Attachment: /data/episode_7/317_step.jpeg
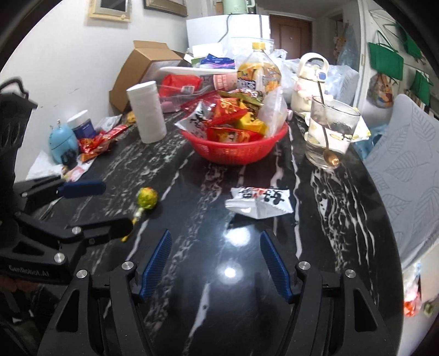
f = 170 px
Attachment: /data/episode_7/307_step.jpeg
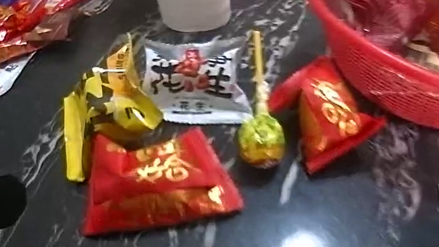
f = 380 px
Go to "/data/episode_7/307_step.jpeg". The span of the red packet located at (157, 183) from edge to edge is 4 cm.
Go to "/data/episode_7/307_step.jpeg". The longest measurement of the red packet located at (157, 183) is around 7 cm.
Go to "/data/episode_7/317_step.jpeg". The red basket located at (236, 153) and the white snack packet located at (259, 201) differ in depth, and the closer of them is the white snack packet.
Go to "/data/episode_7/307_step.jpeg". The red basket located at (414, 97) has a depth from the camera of 18 cm.
